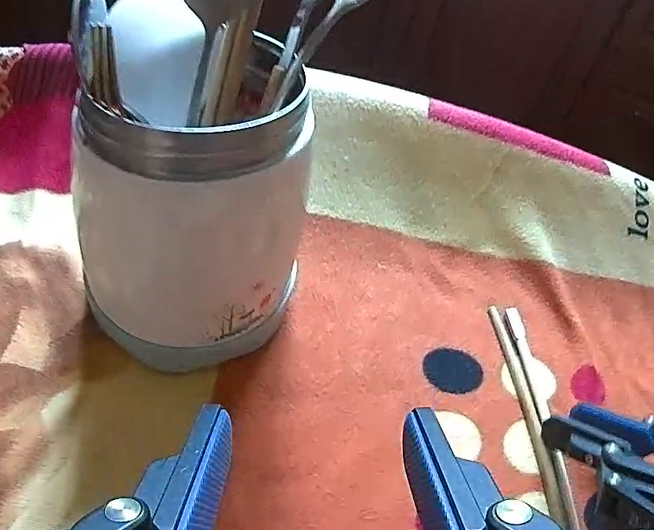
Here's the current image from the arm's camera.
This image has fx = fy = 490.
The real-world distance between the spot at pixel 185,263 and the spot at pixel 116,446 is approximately 92 mm.
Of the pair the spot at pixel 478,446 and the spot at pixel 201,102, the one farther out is the spot at pixel 478,446.
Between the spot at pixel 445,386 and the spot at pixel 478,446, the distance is 37 mm.
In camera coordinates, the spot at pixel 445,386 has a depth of 247 mm.
